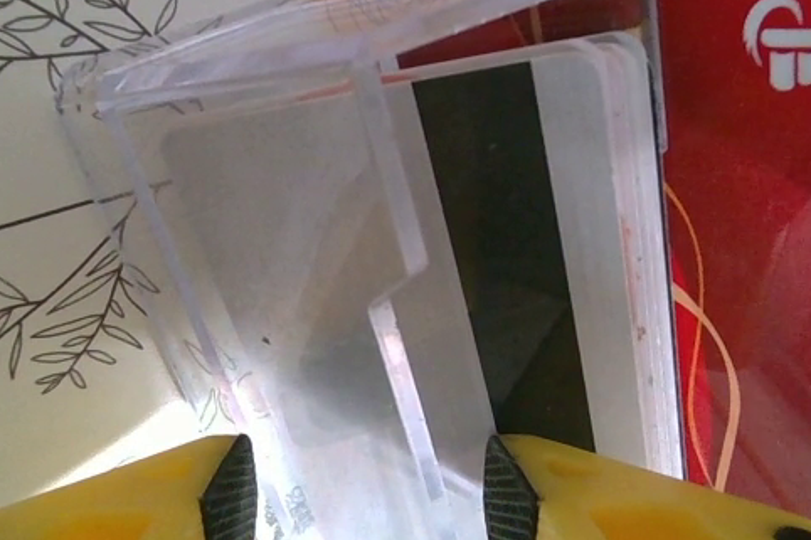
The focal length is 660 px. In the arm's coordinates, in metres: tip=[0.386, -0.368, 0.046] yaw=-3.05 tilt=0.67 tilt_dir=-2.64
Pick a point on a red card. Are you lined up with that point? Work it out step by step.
Red card: pixel (774, 39)
Where the gripper would land, going straight down: (320, 426)
Error right in the picture ≈ 0.025 m
Error up in the picture ≈ 0.057 m
Picture right, in the arm's axes = (cos(yaw), sin(yaw)) = (cos(-3.05), sin(-3.05)) = (-0.996, -0.091)
Picture up, in the arm's axes = (-sin(yaw), cos(yaw)) = (0.091, -0.996)
Move = error right · picture right + error up · picture up = 0.025 · (-0.996, -0.091) + 0.057 · (0.091, -0.996) = (-0.020, -0.059) m
New position = tip + move = (0.386, -0.368) + (-0.020, -0.059) = (0.366, -0.427) m
Length of the move = √((-0.020)² + (-0.059)²) = 0.062 m
Lined up (within 0.02 m)? 0.062 ≥ 0.02, so no
